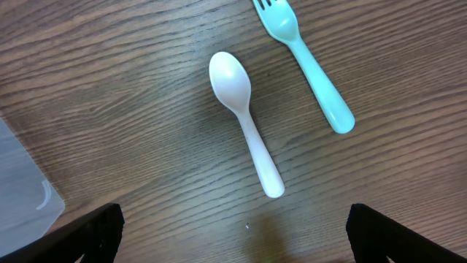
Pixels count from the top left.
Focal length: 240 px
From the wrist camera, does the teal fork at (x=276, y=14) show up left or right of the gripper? right
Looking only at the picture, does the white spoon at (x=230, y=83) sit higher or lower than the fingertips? higher
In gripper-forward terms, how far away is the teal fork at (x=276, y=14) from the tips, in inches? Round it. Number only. 5
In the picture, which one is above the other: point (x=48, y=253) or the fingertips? the fingertips
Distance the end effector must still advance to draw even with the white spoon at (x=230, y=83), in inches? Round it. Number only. 5
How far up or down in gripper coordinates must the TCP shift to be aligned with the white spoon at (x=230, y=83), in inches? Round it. up by 1
